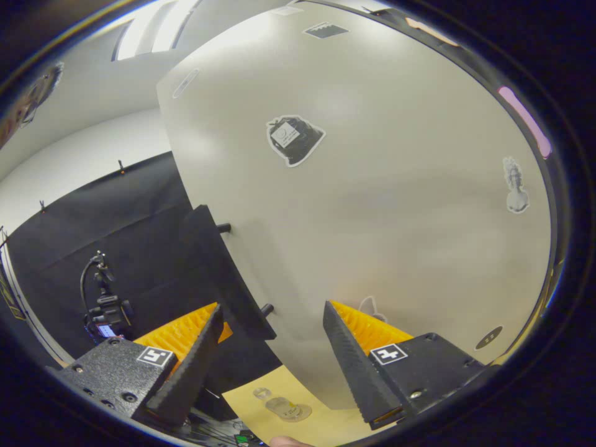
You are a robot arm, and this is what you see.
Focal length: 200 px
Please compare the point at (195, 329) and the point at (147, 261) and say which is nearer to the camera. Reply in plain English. Measured from the camera, the closer of the point at (195, 329) and the point at (147, 261) is the point at (195, 329).
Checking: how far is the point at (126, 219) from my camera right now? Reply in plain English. Seen from the camera, the point at (126, 219) lies at a depth of 921 mm.
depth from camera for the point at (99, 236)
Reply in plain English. Relative to the camera, the point at (99, 236) sits at a depth of 777 mm.
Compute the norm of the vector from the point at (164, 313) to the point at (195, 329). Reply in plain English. From the point at (164, 313) to the point at (195, 329) it is 1004 mm.
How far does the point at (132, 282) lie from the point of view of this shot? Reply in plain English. Looking through the camera, the point at (132, 282) is about 778 mm away.
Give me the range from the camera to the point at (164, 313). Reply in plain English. The point at (164, 313) has a depth from the camera of 751 mm.
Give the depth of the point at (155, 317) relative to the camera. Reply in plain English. In this image, the depth of the point at (155, 317) is roughly 747 mm.
